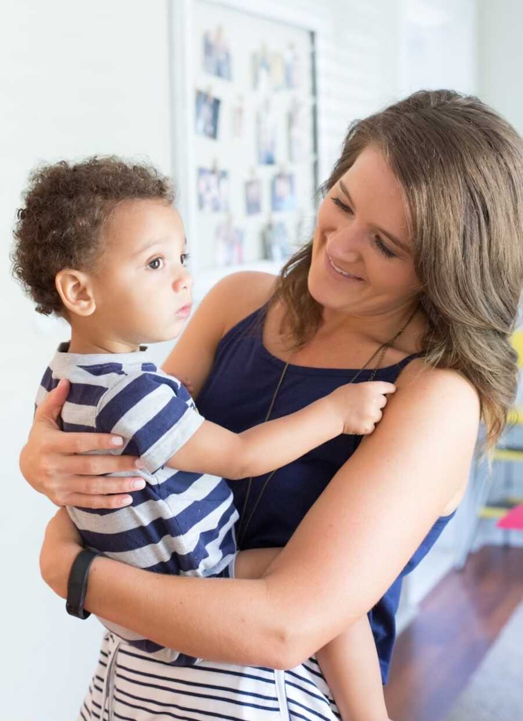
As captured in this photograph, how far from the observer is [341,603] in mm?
1104

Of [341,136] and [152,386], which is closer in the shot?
[152,386]

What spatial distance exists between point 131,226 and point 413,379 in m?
0.44

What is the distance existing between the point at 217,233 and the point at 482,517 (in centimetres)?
250

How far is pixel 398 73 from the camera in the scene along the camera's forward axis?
361 centimetres

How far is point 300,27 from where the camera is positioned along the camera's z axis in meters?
3.06

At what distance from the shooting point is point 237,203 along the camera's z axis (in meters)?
2.80

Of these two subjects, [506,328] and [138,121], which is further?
[138,121]

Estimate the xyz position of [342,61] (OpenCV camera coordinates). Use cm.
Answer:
(31, -114, 335)

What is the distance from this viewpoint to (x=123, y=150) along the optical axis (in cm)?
226

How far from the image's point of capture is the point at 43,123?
2.03m

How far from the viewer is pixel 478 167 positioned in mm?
1217

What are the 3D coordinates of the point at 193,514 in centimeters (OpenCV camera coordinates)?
(-9, 20, 117)

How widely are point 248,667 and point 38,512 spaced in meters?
1.07

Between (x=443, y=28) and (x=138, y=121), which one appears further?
(x=443, y=28)

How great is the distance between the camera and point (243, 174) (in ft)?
9.27

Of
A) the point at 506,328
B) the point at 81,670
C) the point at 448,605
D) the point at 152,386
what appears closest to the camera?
the point at 152,386

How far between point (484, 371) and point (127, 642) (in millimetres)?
630

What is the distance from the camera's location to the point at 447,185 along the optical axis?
1207 millimetres

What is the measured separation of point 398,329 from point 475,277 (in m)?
0.20

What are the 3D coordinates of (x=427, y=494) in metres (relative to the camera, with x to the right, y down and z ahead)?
(0.22, 0.18, 1.17)

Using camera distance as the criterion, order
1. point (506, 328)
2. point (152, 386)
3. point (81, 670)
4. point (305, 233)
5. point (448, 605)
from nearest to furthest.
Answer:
point (152, 386) → point (506, 328) → point (81, 670) → point (305, 233) → point (448, 605)

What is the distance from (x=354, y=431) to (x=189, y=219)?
58.8 inches
